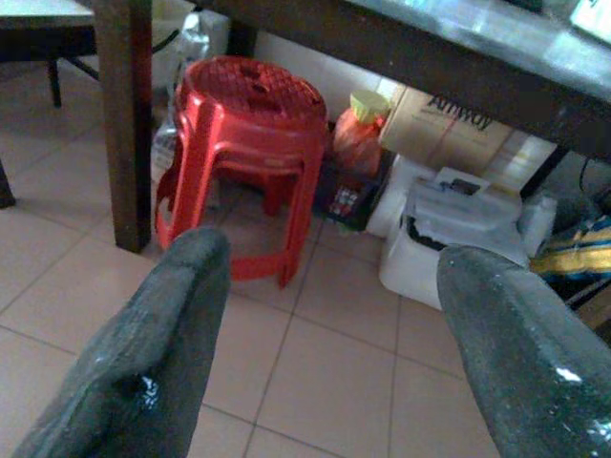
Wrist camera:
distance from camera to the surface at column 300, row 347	91 cm.
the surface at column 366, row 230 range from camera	123 cm.
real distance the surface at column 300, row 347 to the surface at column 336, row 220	45 cm.
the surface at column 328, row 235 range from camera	119 cm.
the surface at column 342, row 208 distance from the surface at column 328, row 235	9 cm.
